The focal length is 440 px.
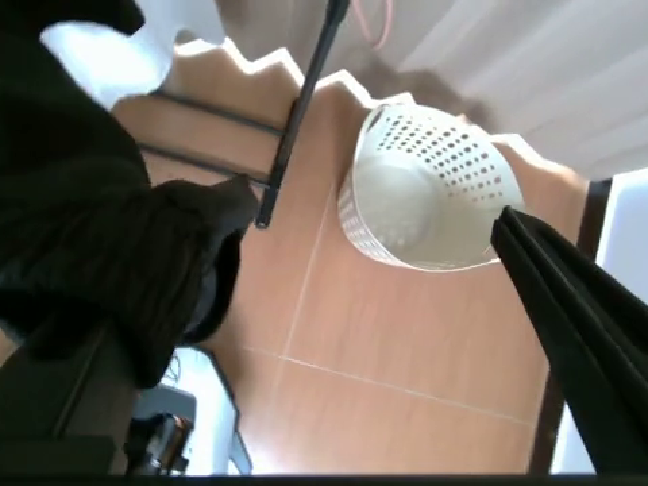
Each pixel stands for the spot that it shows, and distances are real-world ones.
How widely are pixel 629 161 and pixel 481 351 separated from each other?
0.703m

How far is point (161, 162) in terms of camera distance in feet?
4.041

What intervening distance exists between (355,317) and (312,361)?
0.583 feet

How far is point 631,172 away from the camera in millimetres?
1362

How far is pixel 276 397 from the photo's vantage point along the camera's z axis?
1233mm

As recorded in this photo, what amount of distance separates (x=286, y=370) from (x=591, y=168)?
3.750 feet

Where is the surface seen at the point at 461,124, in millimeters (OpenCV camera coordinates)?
(329, -284, 1069)

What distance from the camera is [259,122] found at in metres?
1.301

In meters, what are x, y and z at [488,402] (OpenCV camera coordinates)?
(0.503, 0.491, 1.361)

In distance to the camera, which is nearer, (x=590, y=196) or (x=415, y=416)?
(x=415, y=416)

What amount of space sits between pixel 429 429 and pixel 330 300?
490 millimetres

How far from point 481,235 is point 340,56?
24.12 inches

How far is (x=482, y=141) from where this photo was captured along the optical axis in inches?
42.79

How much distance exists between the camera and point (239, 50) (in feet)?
4.178

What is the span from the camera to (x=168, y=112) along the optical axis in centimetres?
125.3

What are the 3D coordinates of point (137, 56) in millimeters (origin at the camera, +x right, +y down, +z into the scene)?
(-359, -359, 825)

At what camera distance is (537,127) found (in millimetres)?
1270

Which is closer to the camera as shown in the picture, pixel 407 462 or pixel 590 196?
pixel 407 462

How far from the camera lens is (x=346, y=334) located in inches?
50.83

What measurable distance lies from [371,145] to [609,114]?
0.583 metres
